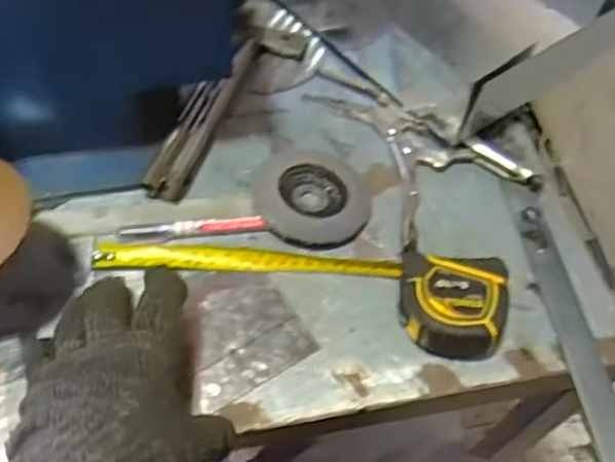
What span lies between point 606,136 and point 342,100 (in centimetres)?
68.8

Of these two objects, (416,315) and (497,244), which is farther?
(497,244)

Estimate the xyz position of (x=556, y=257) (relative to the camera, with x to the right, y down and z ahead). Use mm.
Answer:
(191, 20, 518)

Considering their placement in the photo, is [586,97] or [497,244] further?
[586,97]

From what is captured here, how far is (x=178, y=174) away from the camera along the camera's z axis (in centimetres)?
51.5

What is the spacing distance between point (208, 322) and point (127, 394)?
129mm

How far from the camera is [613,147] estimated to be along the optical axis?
109.9 centimetres

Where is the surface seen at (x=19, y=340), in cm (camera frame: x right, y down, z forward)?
(-20.1, 7.6, 45.4)

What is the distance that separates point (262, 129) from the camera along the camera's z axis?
1.886ft

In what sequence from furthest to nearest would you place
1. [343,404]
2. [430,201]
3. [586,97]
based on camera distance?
[586,97], [430,201], [343,404]

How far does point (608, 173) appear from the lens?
112.5 centimetres

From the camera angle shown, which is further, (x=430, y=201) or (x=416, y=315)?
(x=430, y=201)

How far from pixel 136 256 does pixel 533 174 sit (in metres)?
0.321

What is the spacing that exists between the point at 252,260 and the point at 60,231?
0.489ft

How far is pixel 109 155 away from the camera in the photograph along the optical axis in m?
0.565

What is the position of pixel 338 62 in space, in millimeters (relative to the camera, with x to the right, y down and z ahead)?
(28, -155, 612)

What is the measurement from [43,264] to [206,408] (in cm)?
16.4

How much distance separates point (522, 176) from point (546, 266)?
0.077 metres

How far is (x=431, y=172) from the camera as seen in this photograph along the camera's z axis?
0.559 meters

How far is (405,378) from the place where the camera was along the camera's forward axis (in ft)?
1.508

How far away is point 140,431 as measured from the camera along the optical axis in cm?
33.8

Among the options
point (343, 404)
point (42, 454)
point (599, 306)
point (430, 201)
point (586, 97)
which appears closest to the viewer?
point (42, 454)

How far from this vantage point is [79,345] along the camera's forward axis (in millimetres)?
391
